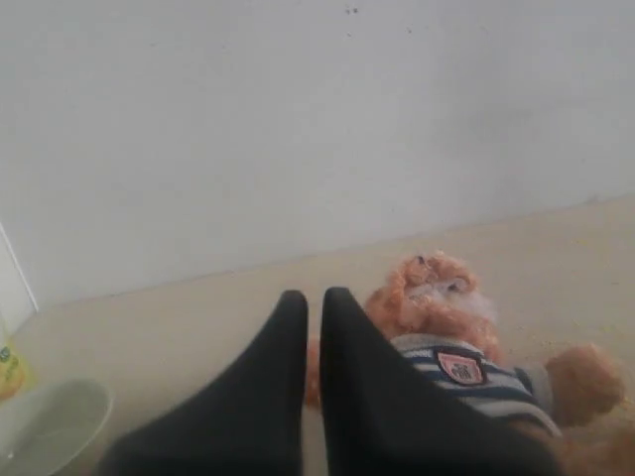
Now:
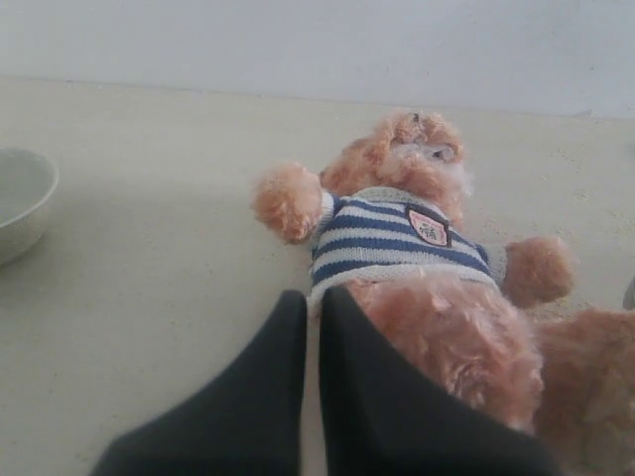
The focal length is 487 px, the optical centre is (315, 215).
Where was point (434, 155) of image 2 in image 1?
[449, 289]
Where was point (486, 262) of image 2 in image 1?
[529, 387]
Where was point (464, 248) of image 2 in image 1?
[502, 379]
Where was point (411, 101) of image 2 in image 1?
[422, 231]
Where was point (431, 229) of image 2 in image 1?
[463, 368]
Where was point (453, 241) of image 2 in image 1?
[489, 374]
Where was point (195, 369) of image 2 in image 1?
out of view
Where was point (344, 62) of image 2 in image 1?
[351, 215]
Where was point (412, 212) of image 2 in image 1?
[440, 355]
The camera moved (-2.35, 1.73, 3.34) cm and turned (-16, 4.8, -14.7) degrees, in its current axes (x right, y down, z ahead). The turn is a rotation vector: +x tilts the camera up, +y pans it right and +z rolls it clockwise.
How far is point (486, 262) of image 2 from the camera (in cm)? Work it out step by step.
Match in image 1: (529, 387)
Lens distortion: small
With the camera's turn undone = (529, 387) rotated by (16, -4.8, 14.7) degrees = (441, 281)
Shift in x = 441 - 486 = -45 px
Pixels from centre = 441 - 315 = 126 px
Depth = (focal length × move right - pixels from centre × move ahead) / shift = (487 × (-2.35) - 126 × 3.34) / (-45) = (-1144.45 - 420.84) / (-45) = -1565.29 / (-45) = 34.8 cm
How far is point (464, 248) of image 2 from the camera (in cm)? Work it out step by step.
Match in image 1: (502, 379)
Lens distortion: small
With the camera's turn undone = (502, 379) rotated by (16, -4.8, 14.7) degrees = (420, 269)
Shift in x = 420 - 464 = -44 px
Pixels from centre = 420 - 315 = 105 px
Depth = (focal length × move right - pixels from centre × move ahead) / shift = (487 × (-2.35) - 105 × 3.34) / (-44) = (-1144.45 - 350.7) / (-44) = -1495.15 / (-44) = 34.0 cm
